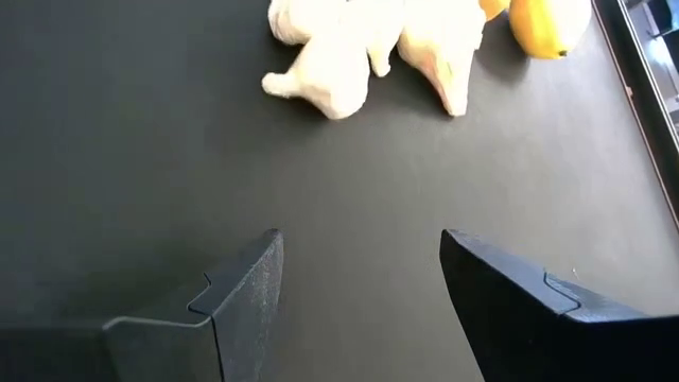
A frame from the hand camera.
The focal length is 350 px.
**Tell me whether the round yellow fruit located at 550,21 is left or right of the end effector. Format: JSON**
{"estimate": "right"}

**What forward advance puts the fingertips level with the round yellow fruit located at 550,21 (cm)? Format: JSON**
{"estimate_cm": 16.6}

